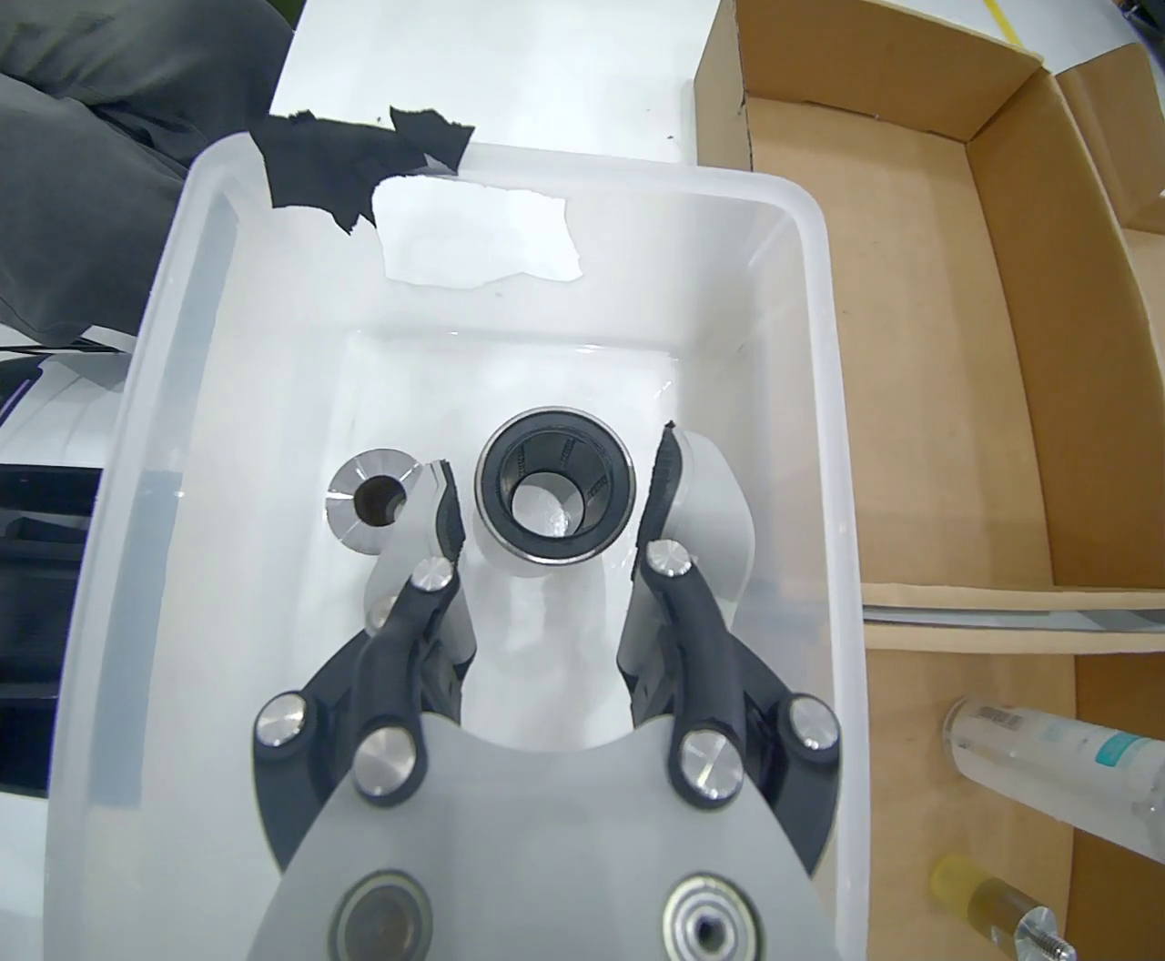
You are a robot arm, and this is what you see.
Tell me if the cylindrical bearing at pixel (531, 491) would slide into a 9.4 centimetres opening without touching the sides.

Yes

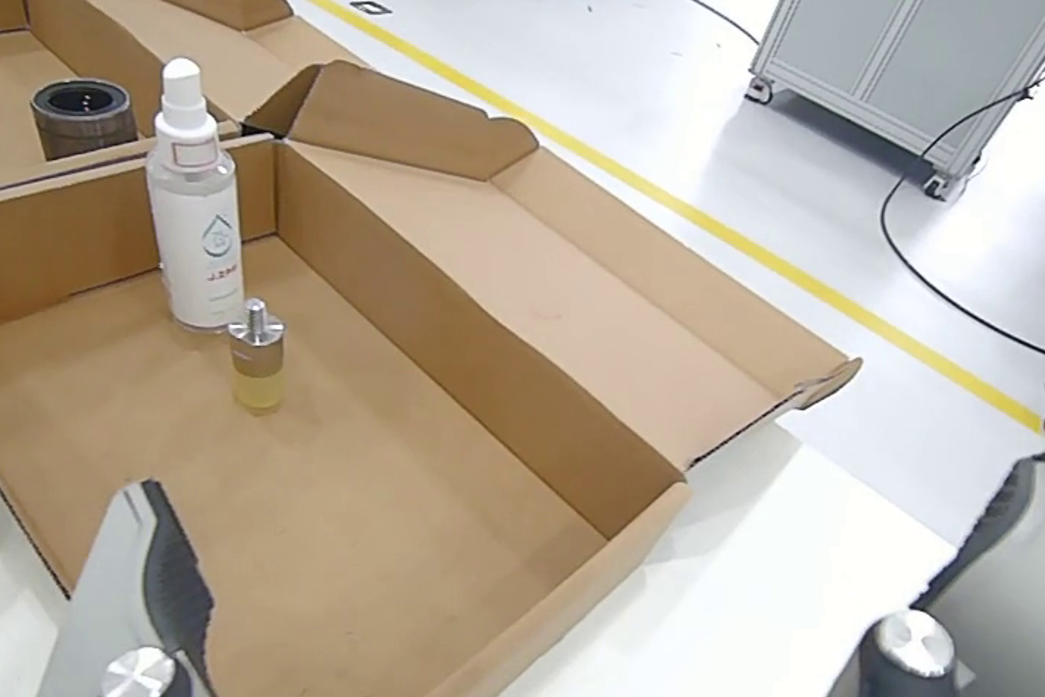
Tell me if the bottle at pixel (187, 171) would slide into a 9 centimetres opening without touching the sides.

Yes

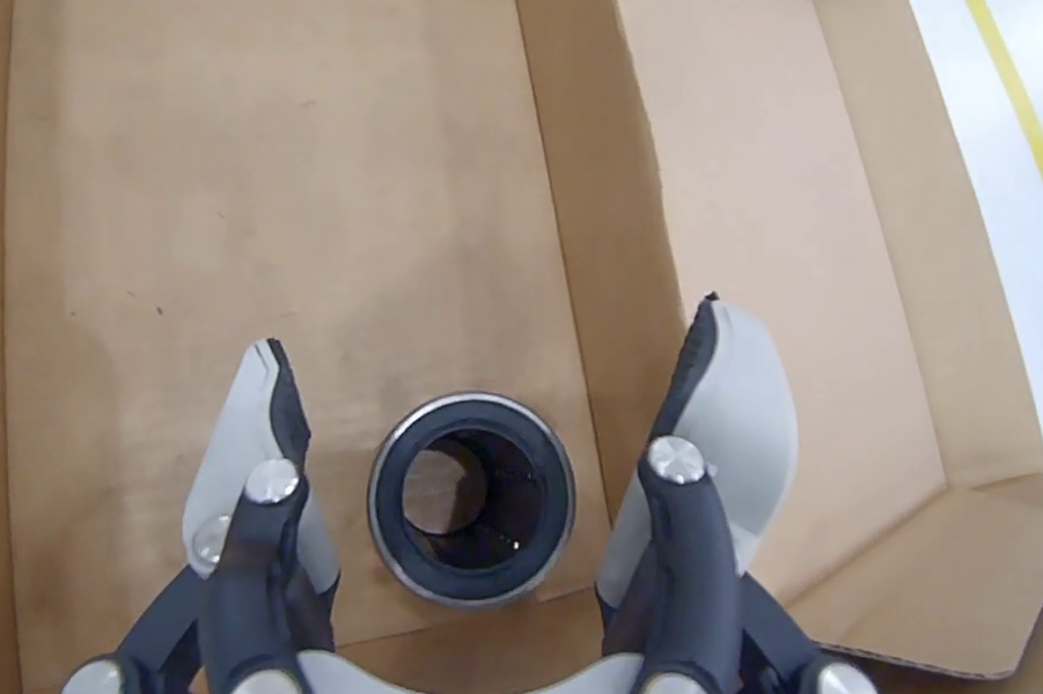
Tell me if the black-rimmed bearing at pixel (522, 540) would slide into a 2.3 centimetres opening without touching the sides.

No

